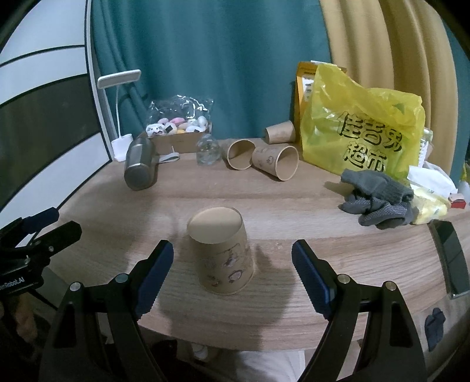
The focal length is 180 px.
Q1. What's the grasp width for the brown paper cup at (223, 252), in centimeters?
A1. 5 cm

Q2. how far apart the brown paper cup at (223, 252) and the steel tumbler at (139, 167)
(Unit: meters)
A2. 0.30 m

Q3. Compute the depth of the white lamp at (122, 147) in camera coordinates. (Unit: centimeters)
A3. 57 cm

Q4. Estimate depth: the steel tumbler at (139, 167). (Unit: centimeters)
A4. 35 cm

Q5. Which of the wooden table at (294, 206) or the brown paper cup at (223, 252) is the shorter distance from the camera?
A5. The brown paper cup

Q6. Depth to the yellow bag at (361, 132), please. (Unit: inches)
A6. 12 in

